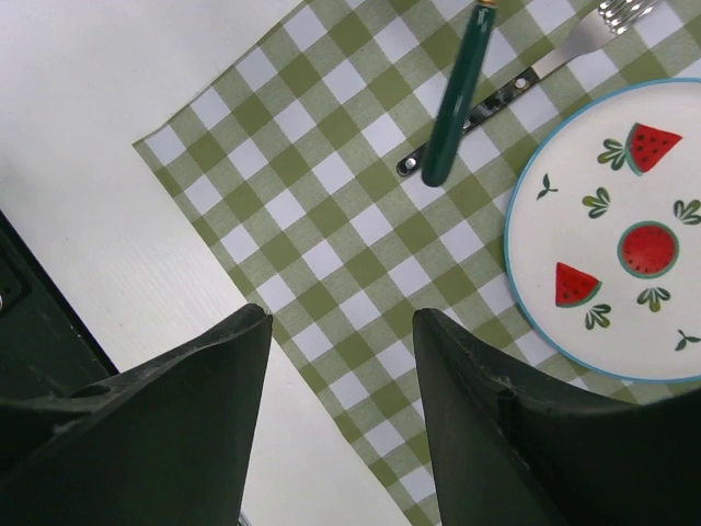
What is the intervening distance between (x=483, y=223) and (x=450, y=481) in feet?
0.82

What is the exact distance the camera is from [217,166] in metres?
0.35

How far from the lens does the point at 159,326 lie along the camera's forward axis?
371 mm

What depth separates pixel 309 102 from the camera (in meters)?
0.33

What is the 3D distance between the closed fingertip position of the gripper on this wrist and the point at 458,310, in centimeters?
20.5

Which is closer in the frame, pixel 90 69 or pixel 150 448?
pixel 150 448

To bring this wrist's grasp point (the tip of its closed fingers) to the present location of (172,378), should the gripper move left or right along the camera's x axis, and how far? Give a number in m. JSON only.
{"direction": "left", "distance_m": 0.031}

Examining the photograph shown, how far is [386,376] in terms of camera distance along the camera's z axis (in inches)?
13.70

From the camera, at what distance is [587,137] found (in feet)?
0.97

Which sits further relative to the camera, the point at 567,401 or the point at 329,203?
the point at 329,203

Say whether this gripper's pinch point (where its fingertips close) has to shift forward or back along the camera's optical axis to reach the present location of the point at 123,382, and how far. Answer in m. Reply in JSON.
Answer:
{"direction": "back", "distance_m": 0.070}

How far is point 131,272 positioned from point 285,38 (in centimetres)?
23.0

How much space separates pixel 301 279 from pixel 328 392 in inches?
3.81

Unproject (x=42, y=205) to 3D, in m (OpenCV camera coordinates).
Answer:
(-0.268, -0.047, 0.373)

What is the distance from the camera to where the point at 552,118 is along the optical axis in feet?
1.00

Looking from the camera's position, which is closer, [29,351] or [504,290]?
[504,290]

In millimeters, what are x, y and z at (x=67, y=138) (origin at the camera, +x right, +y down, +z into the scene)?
(-238, -103, 361)

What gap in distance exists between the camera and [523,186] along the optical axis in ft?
0.98

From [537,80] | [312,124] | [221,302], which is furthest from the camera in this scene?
[221,302]

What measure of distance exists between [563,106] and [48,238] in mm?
433

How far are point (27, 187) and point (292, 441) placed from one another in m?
0.32

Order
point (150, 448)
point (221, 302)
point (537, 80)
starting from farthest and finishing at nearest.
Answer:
1. point (221, 302)
2. point (537, 80)
3. point (150, 448)

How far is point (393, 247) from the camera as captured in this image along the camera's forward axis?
13.15 inches

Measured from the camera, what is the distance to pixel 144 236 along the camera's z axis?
14.28 inches

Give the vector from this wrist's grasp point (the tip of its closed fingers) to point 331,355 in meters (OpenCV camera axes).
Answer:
(-0.011, 0.060, 0.203)

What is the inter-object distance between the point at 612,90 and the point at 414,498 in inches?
13.74

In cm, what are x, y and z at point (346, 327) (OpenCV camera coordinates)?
(-0.1, 5.4, 34.8)
